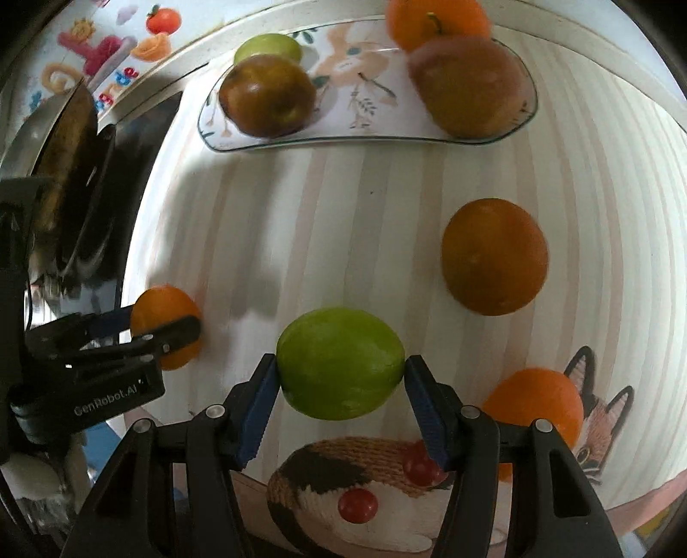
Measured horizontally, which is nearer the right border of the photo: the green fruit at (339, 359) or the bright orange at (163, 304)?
the green fruit
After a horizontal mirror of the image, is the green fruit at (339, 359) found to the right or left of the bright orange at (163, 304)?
left
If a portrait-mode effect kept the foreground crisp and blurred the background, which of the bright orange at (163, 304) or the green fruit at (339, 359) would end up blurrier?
the bright orange
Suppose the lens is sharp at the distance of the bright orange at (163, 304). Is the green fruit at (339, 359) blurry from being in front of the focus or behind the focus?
in front of the focus
